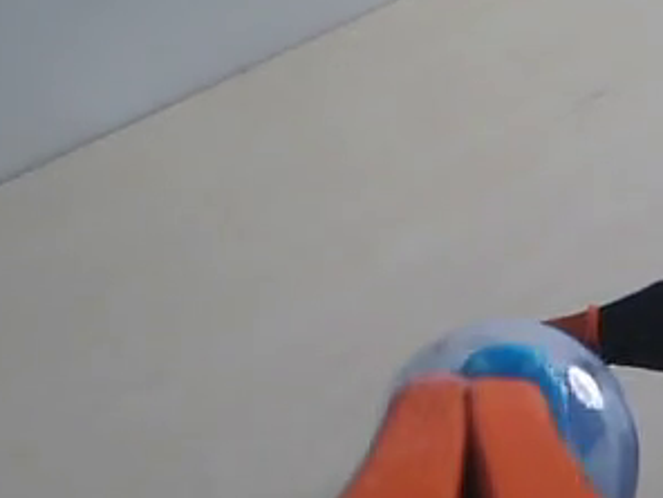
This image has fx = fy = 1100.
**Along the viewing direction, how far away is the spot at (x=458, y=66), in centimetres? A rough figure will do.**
Roughly 67 cm.

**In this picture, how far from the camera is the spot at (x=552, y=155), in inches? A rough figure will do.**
It's about 25 in away.

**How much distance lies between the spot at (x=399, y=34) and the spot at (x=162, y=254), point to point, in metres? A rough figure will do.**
The distance is about 0.21 m.

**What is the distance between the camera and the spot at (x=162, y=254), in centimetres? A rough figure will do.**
60 cm.

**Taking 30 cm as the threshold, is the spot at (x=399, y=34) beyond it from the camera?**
yes

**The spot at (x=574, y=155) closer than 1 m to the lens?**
yes

